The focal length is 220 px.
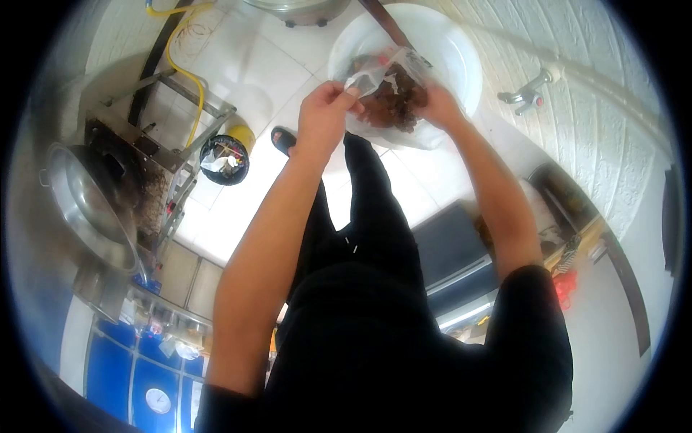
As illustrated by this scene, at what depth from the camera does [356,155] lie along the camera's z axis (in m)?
0.826

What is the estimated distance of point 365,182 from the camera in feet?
2.455

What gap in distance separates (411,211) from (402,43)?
1.385 metres

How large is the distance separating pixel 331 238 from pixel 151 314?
2.560 metres

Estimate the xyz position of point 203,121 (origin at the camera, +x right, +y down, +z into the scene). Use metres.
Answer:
(-0.881, -0.633, 1.090)

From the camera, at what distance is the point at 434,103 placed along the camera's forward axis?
41.4 centimetres

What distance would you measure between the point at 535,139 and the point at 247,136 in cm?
140.2

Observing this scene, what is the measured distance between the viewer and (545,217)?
1.402m

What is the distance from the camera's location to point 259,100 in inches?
39.84

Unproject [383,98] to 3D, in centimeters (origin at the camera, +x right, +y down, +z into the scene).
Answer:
(10.4, -31.2, 49.5)

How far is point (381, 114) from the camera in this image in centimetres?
50.2

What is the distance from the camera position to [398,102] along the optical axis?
0.511m

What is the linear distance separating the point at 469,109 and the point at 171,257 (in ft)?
8.591

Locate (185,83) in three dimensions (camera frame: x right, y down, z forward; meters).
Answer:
(-0.848, -0.739, 0.788)

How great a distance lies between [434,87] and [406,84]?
0.283ft

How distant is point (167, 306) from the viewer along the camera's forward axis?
62.30 inches

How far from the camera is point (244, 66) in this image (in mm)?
859
